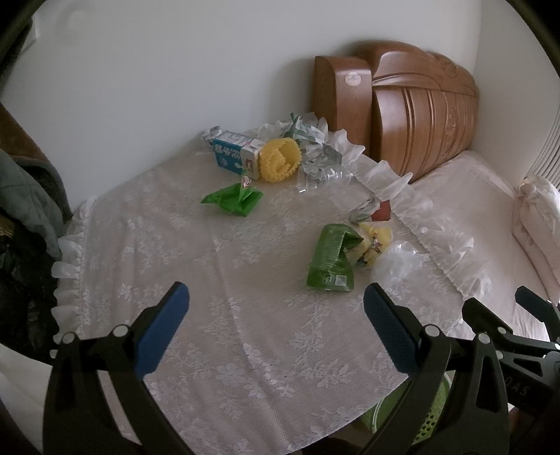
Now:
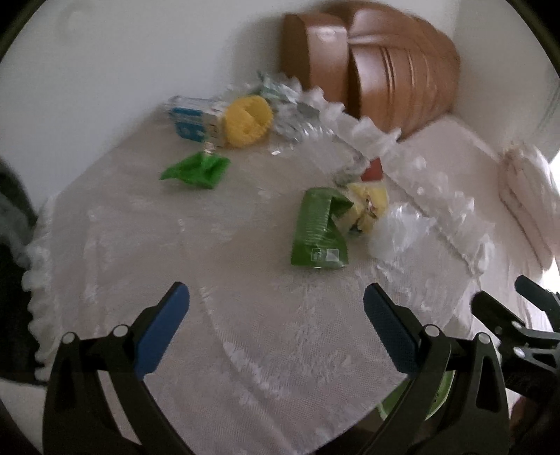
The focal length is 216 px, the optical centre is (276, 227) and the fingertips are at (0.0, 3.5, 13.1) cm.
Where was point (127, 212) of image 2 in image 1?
[166, 227]
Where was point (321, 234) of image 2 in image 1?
[333, 263]
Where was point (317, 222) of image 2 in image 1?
[331, 253]
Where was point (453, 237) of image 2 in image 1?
[450, 272]
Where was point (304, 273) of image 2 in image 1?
[316, 294]
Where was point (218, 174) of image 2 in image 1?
[251, 204]
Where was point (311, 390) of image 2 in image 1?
[311, 391]
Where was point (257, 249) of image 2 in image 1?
[279, 271]
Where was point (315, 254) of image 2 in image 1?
[327, 279]
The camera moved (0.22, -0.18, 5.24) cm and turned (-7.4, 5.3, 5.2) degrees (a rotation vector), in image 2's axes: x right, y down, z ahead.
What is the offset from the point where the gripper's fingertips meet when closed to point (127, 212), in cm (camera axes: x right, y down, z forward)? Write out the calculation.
In image 1: (166, 227)
Lens distortion: too large to triangulate
Depth by eye ≈ 26.9 cm
Right of the camera ≈ -22.5 cm
Down from the camera ≈ -2.2 cm
From the fingertips = (right, down, depth) - fingertips = (-22.5, -2.2, 26.9) - (0.0, 3.5, 13.1) = (-22.5, -5.7, 13.8) cm
Would closing now pinch that exact spot? no
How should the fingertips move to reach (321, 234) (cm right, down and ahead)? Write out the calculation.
In image 1: (333, 263)
Lens distortion: small
Without the rotation = (333, 263) rotated by (7.4, -5.3, -5.2) degrees = (313, 230)
Shift in x = 313 - 321 = -8 px, too small to triangulate
Depth by eye ≈ 20.9 cm
Right of the camera = (x - centre x) · depth / focal length = (321 - 276) · 20.9 / 216 = 4.4 cm
Down from the camera = (y - centre y) · depth / focal length = (234 - 227) · 20.9 / 216 = 0.7 cm
From the fingertips = (right, down, depth) - fingertips = (4.4, 0.7, 20.9) - (0.0, 3.5, 13.1) = (4.4, -2.8, 7.8) cm
Would closing now pinch that exact spot? no
